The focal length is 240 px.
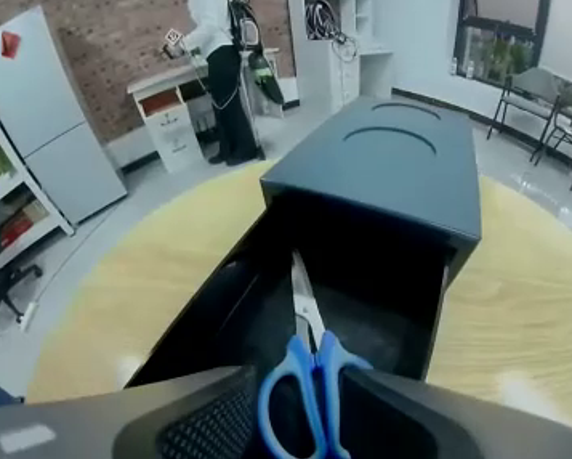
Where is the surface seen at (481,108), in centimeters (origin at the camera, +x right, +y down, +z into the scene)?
(209.8, -136.7, 204.8)

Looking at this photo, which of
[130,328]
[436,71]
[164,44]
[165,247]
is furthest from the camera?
[436,71]

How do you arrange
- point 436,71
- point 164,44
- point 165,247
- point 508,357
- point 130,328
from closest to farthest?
point 508,357 → point 130,328 → point 165,247 → point 164,44 → point 436,71

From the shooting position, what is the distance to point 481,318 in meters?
0.14

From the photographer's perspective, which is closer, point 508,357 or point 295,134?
point 508,357

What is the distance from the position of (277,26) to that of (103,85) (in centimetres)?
178.9

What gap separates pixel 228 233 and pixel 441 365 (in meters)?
0.21

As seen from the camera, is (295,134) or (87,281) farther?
(295,134)

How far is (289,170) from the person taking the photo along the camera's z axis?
0.18 metres

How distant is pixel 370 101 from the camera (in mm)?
282

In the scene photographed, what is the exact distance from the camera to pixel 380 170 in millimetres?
166

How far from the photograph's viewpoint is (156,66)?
184.8cm

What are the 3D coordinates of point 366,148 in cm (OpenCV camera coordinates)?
(6.6, -6.9, 19.3)

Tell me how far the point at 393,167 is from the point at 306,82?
280.3 centimetres

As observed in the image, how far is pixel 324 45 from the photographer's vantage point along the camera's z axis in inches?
78.51

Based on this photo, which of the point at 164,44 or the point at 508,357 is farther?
the point at 164,44

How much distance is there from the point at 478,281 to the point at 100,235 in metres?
2.02

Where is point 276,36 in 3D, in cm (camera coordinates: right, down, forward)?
(-12.2, -205.7, 222.6)

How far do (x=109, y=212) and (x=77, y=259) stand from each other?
17.97 inches

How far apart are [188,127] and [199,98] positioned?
52.0 cm

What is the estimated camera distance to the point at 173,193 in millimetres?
1741

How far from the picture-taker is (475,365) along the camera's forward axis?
0.12 m

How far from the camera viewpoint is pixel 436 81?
7.630 ft
